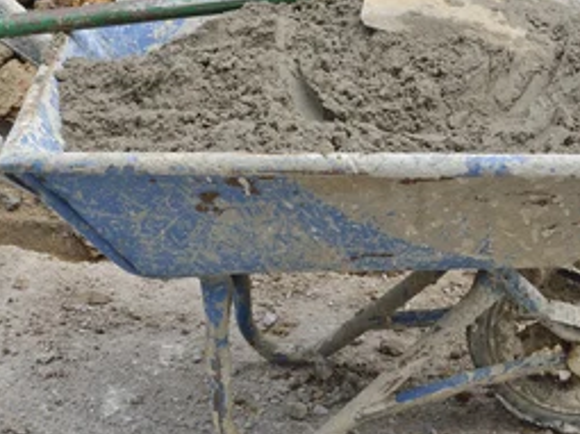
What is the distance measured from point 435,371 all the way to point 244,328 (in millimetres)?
565

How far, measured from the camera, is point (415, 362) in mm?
3875

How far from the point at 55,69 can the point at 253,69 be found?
485mm

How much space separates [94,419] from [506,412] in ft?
3.42

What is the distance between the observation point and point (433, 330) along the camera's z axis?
12.6 ft

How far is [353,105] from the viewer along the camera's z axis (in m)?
3.68

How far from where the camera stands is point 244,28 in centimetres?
396

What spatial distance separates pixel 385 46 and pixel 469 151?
389 mm

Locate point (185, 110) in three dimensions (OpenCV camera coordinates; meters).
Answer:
(-0.24, -0.24, 3.73)

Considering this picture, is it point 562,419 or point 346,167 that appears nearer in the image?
point 346,167

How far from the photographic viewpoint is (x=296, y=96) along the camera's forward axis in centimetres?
373

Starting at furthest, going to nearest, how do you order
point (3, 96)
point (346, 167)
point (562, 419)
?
point (3, 96) > point (562, 419) > point (346, 167)

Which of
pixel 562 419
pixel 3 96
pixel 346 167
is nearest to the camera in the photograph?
pixel 346 167

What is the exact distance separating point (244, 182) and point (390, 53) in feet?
1.95

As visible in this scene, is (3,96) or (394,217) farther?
(3,96)

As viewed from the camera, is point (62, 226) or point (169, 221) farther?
point (62, 226)

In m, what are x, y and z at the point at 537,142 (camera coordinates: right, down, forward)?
(0.53, -0.16, 3.59)

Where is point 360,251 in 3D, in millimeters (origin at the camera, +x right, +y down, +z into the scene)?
(149, 72, 3542)

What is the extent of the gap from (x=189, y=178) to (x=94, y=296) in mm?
1610

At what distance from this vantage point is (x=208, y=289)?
381 cm

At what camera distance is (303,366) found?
14.5 feet

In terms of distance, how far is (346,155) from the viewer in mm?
3311

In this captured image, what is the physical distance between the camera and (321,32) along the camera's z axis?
3887mm
